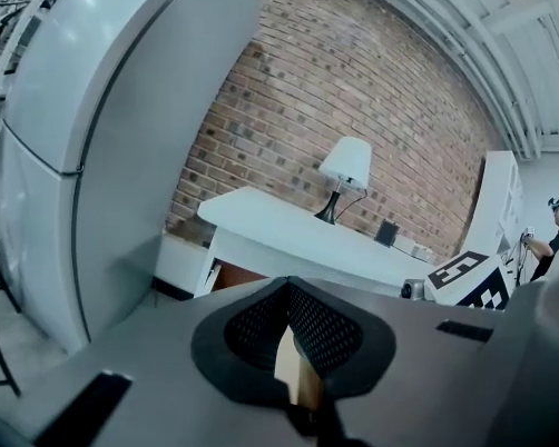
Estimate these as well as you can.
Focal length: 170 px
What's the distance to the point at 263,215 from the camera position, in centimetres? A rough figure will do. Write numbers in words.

Thirty-two centimetres.

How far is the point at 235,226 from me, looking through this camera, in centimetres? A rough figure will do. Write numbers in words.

Twenty centimetres.

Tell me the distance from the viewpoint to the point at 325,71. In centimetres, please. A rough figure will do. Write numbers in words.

Sixty-three centimetres.

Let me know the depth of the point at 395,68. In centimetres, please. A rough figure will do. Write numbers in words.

Sixty-four centimetres.

